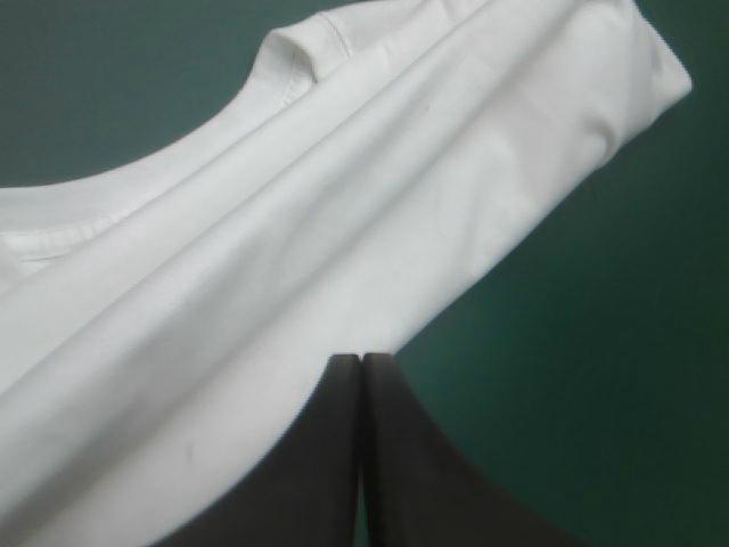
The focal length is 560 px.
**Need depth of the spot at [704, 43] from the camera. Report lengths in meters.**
0.370 m

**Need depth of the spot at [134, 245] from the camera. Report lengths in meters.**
0.218 m

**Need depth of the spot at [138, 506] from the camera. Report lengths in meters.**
0.197 m

